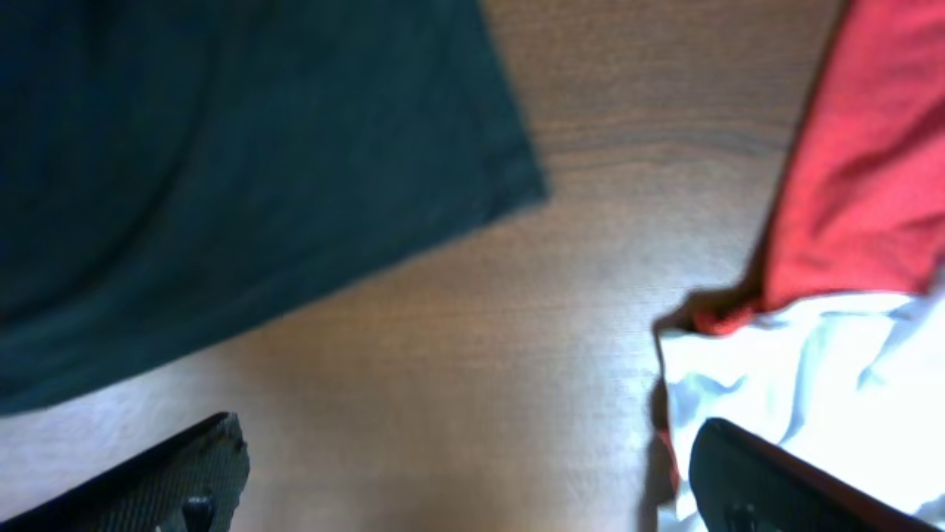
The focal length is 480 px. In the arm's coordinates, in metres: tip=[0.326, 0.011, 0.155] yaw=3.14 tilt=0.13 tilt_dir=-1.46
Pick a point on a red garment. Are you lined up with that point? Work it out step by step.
Red garment: at (858, 229)
Where the gripper would land: (474, 237)
Offset right in the picture ≈ 0.186 m
Offset up in the picture ≈ 0.009 m
Picture right, in the arm's axes = (cos(yaw), sin(yaw)) = (cos(3.14), sin(3.14)) = (-1.000, 0.002)
Picture up, in the arm's axes = (-sin(yaw), cos(yaw)) = (-0.002, -1.000)
Move = offset right × picture right + offset up × picture up = 0.186 × (-1.000, 0.002) + 0.009 × (-0.002, -1.000) = (-0.186, -0.009) m
Target = tip + move = (0.326, 0.011) + (-0.186, -0.009) = (0.140, 0.002) m
Length of the move = √((-0.186)² + (-0.009)²) = 0.186 m
Lined up (within 0.02 m)? 0.186 ≥ 0.02, so no
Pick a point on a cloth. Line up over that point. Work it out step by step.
Cloth: at (257, 142)
Where the gripper would land: (474, 237)
Offset right in the picture ≈ -0.109 m
Offset up in the picture ≈ 0.049 m
Picture right, in the arm's axes = (cos(yaw), sin(yaw)) = (cos(3.14), sin(3.14)) = (-1.000, 0.002)
Picture up, in the arm's axes = (-sin(yaw), cos(yaw)) = (-0.002, -1.000)
Move = offset right × picture right + offset up × picture up = -0.109 × (-1.000, 0.002) + 0.049 × (-0.002, -1.000) = (0.109, -0.049) m
Target = tip + move = (0.326, 0.011) + (0.109, -0.049) = (0.435, -0.038) m
Length of the move = √(0.109² + (-0.049)²) = 0.120 m
Lined up already (within 0.02 m)? 0.120 ≥ 0.02, so no
